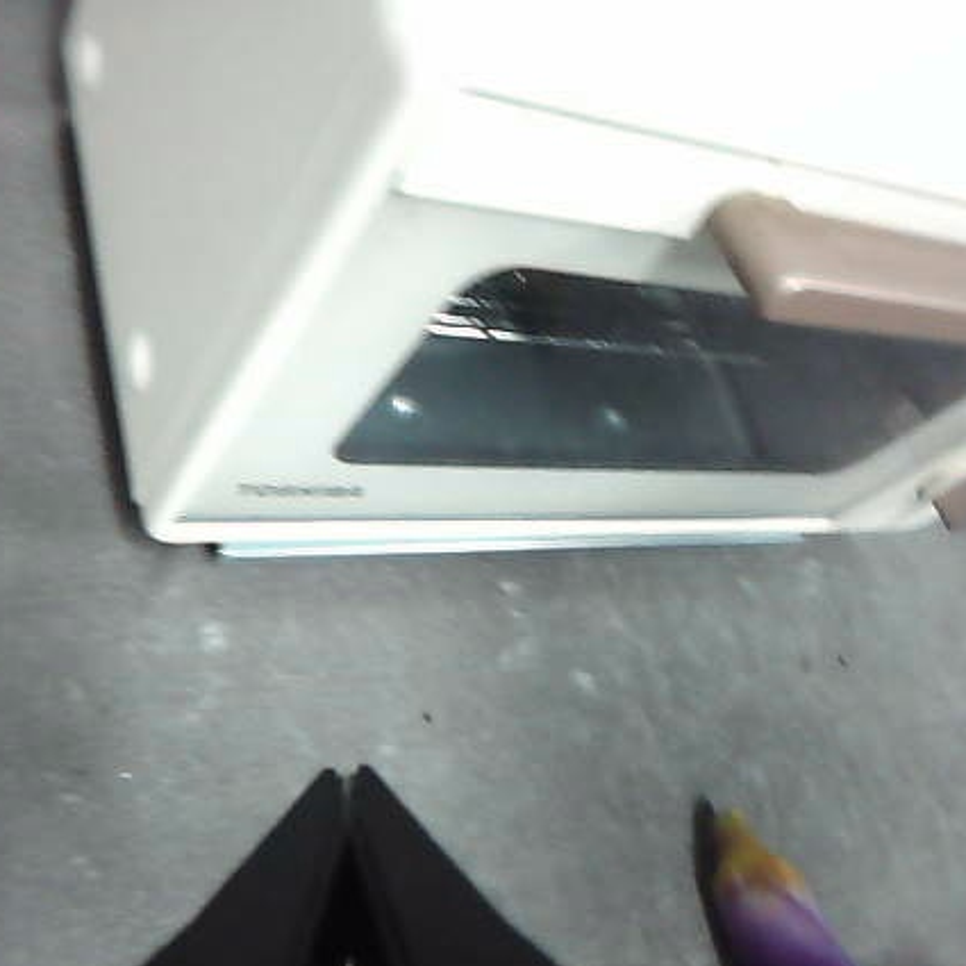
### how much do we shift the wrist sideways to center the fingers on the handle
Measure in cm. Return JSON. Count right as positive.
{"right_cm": 9.4}

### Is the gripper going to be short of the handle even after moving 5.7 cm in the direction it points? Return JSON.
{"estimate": true}

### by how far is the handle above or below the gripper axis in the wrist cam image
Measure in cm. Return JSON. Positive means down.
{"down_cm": -4.9}

